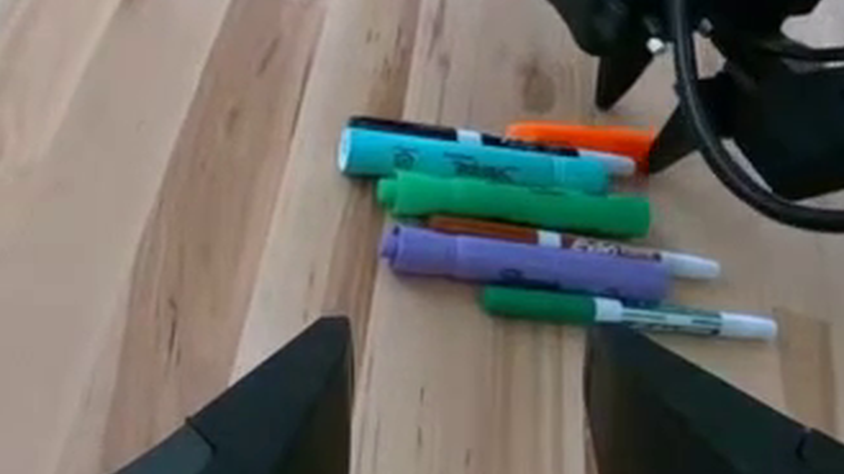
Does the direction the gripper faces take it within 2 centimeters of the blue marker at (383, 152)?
no
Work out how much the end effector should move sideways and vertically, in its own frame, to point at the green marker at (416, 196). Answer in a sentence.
To line the gripper up with the green marker at (416, 196) in its own frame, it should move 0.007 meters to the left and 0.050 meters down.
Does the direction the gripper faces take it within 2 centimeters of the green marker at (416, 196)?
no
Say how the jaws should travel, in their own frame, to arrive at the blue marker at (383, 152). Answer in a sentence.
The fingertips will meet the blue marker at (383, 152) after a gripper-frame move of 0.021 meters to the left, 0.034 meters down and 0.233 meters forward.
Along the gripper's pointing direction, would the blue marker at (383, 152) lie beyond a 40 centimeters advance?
no
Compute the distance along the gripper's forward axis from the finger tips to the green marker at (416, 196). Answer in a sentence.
For the fingertips to be even with the green marker at (416, 196), the arm must advance 0.222 meters.
